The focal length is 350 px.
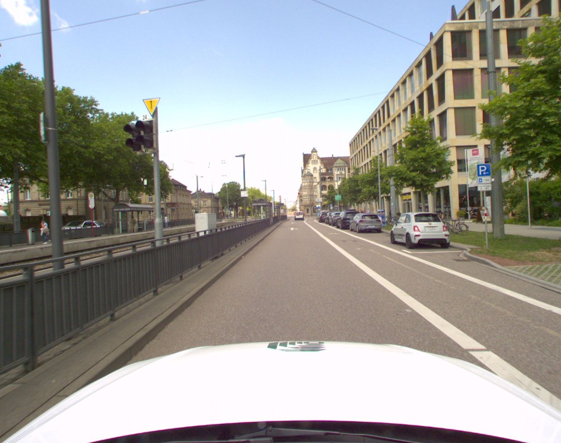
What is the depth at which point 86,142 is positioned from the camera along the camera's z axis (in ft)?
131

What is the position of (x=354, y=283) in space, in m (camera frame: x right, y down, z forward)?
(1.58, 1.30, 7.34)

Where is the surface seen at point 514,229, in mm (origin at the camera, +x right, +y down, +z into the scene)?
(13443, 461, 19464)

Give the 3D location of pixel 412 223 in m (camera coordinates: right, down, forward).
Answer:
(5.42, 0.10, 14.03)

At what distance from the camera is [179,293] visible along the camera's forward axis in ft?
20.6

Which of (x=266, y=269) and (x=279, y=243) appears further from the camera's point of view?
(x=279, y=243)

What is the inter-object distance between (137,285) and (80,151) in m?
39.1

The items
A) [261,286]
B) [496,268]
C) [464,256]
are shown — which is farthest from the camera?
[464,256]

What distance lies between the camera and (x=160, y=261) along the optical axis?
6369 millimetres

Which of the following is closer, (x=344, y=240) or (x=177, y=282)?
(x=177, y=282)

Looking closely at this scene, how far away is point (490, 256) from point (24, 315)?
11.4 meters

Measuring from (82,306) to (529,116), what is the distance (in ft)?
41.9

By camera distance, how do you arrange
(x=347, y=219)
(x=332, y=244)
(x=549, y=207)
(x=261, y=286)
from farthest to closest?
(x=347, y=219) → (x=549, y=207) → (x=332, y=244) → (x=261, y=286)

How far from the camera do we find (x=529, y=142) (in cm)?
1058

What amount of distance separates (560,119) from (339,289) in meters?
9.05

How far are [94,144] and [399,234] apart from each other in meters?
36.1

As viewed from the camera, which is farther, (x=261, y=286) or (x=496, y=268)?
(x=496, y=268)

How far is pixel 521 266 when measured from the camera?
885cm

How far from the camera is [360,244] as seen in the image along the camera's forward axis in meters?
16.1

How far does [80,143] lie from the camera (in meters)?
38.4

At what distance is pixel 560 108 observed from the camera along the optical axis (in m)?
9.95

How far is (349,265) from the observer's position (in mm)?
9953

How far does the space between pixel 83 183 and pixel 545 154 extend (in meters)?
56.3
